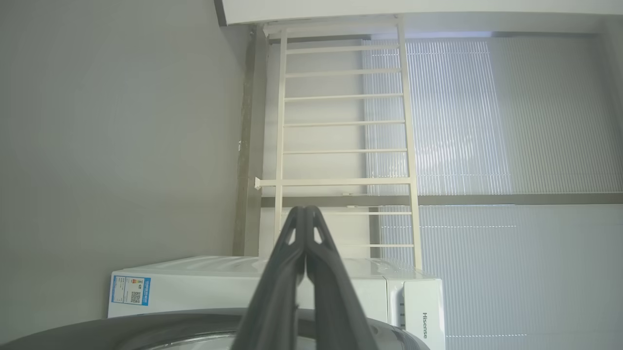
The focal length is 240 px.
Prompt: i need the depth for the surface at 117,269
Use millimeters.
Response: 571

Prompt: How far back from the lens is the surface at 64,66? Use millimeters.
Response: 466

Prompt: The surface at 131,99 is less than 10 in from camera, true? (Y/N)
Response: N

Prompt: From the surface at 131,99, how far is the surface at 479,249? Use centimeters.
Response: 160.6

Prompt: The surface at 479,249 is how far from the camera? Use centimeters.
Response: 122.5

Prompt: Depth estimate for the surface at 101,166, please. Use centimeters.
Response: 54.4

